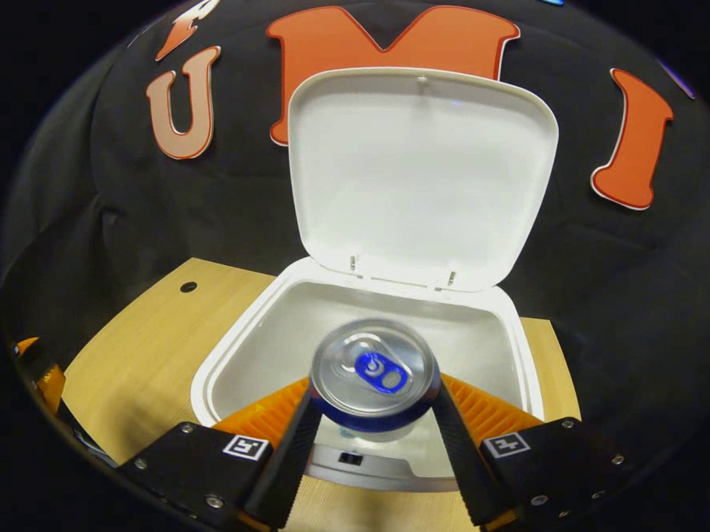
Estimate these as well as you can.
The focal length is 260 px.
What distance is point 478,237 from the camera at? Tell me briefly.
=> Estimated at 0.178 meters.
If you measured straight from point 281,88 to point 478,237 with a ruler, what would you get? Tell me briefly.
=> roughly 0.342 meters
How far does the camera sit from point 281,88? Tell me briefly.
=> About 0.270 meters from the camera.
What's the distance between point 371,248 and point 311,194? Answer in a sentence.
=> I'd say 0.071 meters.
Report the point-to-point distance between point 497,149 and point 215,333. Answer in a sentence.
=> I get 0.541 meters.
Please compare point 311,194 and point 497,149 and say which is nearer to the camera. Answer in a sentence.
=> Pretty sure it's point 497,149.
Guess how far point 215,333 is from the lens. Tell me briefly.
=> About 0.446 meters.
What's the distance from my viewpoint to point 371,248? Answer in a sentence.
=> Point 371,248 sits about 0.212 meters away.
